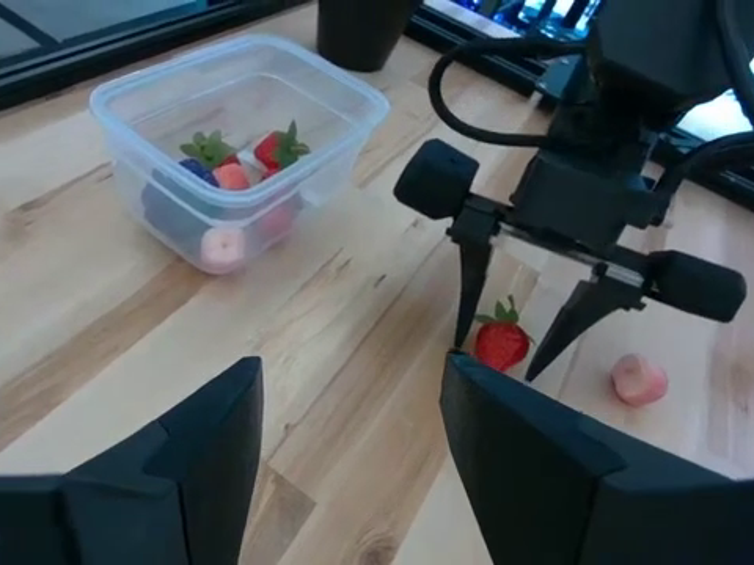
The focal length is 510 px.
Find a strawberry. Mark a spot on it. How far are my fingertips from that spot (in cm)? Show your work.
Where the fingertips would meet: at (349, 377), depth ~ 11.0 cm
Strawberry: at (501, 339), depth ~ 31.4 cm
Forward = object depth - fingertip depth = 31.4 - 11.0 = 20.4 cm
Right of the fingertips ~ 11.4 cm
Down from the fingertips ~ 1.3 cm
Distance = sqrt(forward**2 + right**2 + down**2) = sqrt(20.4**2 + 11.4**2 + 1.3**2) = 23.4 cm
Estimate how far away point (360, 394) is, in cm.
29.5
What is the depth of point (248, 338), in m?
0.303
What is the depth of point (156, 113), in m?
0.323
